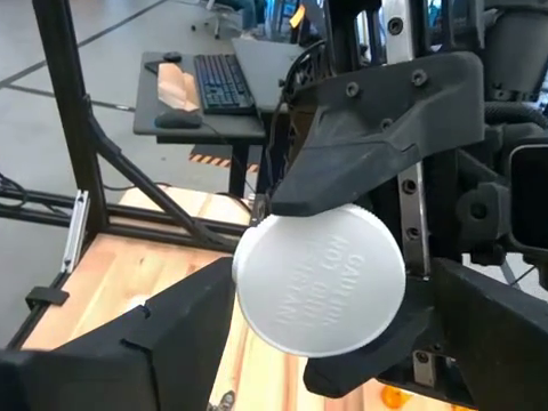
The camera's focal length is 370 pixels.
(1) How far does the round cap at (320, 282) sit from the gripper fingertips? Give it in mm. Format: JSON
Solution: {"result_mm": 15}
